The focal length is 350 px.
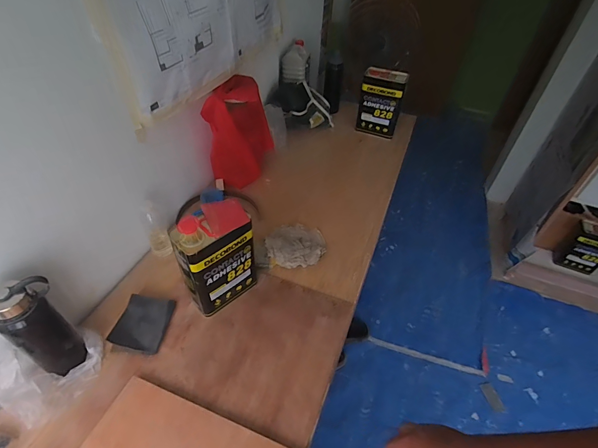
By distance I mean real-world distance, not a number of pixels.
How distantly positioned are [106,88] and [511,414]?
5.350 feet

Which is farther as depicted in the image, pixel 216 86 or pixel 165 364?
pixel 216 86

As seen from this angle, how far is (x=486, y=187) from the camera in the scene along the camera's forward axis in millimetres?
2174

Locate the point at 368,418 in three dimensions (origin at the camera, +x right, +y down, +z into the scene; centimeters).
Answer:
(24.9, 69.9, 124.3)

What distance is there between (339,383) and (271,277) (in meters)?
0.64

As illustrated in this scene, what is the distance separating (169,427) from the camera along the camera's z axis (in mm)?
672

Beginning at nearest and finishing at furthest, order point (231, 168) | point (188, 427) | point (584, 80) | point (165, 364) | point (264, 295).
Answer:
point (188, 427) → point (165, 364) → point (264, 295) → point (231, 168) → point (584, 80)

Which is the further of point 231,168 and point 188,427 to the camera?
point 231,168

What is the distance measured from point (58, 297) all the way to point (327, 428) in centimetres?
95.5

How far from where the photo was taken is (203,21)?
0.87m

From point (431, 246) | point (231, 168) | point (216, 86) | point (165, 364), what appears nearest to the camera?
point (165, 364)

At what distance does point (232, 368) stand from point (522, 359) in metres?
1.28

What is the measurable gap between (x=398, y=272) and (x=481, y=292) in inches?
14.92

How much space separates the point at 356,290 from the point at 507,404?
2.844 ft

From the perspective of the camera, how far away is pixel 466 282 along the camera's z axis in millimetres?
1629

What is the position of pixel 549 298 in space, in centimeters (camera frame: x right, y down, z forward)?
(120.4, 35.8, 166.9)

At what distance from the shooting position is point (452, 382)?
1347mm

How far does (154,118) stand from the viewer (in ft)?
2.76

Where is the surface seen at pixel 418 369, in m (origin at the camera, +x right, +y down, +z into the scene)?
(0.477, 0.585, 1.387)

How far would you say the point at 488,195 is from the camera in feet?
7.05

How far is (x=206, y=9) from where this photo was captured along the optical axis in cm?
87.2

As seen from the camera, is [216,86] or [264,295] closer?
[264,295]

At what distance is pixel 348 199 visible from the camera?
3.955 ft
